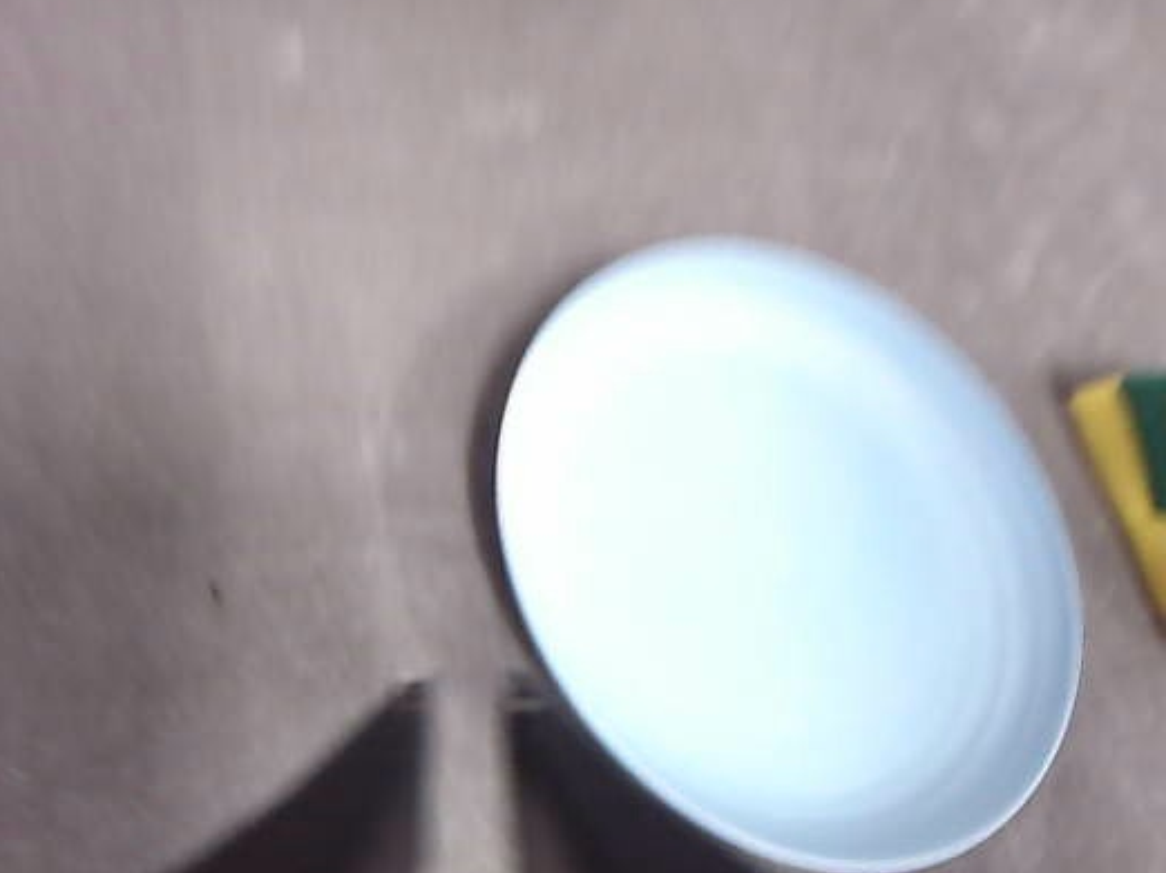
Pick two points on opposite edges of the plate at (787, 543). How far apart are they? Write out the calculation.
Real span ≈ 19.9 cm
Edge pixels: (549, 317), (1028, 795)
Apparent span = √((1028 - 549)² + (795 - 317)²) = 677 px
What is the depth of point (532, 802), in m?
0.108
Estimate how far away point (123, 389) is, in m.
0.288
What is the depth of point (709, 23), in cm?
43.9
